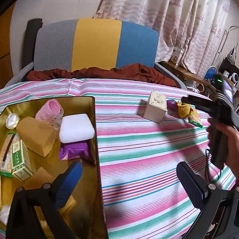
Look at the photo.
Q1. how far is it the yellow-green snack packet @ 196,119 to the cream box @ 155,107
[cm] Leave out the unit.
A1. 19.5

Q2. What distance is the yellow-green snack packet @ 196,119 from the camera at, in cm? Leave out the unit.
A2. 34.1

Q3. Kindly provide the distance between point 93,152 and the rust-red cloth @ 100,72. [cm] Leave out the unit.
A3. 38.8

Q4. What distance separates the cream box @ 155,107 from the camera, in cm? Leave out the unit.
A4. 28.0

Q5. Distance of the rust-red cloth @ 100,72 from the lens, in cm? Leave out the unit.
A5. 46.4

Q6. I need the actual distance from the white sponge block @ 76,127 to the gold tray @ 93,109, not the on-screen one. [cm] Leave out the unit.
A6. 5.4

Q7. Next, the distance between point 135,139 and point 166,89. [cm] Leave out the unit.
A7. 37.4

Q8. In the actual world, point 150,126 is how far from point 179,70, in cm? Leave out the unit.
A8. 97.3

